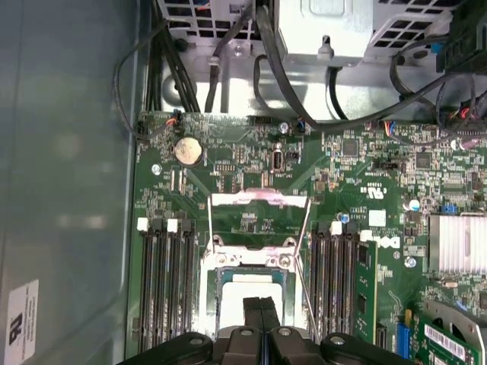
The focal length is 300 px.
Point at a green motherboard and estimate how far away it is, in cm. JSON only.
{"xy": [249, 203], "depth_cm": 22.8}
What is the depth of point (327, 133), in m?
0.23
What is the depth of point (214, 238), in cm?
21.8
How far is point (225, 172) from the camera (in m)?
0.23
